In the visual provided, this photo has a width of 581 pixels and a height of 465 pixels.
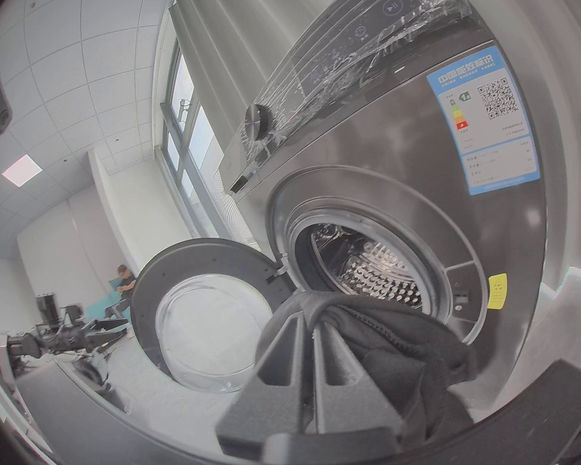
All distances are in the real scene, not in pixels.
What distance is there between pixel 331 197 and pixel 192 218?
3603 millimetres

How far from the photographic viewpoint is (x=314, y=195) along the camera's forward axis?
27.5 cm

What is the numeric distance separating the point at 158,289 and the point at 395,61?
0.564 meters

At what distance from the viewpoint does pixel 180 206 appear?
3.244 metres

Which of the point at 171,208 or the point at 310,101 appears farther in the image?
the point at 171,208

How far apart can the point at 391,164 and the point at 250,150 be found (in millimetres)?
246

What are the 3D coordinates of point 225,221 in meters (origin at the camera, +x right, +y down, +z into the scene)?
(-0.977, -0.156, 2.695)

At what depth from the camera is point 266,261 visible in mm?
461

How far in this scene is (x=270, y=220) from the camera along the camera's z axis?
0.415 meters

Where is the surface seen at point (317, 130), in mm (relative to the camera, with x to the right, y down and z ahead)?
(31, -121, 196)

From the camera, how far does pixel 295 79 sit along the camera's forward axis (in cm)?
17.7

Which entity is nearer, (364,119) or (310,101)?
(364,119)

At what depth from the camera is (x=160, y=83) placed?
1.749 metres

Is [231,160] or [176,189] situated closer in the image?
[231,160]

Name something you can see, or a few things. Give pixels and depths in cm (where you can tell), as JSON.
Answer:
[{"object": "drum", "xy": [371, 272], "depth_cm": 51.9}, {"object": "black garment", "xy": [399, 356]}]

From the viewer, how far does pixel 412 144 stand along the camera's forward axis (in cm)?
13.2

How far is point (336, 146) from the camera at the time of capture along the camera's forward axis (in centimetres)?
19.1

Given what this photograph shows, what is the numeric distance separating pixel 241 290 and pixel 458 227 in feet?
1.438
